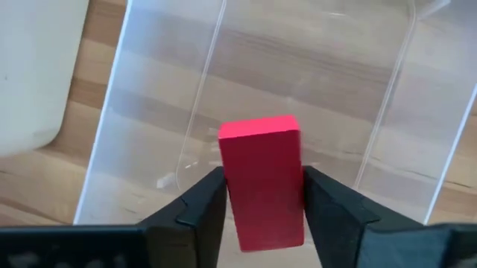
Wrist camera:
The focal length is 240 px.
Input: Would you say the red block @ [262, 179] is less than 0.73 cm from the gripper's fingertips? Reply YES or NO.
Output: NO
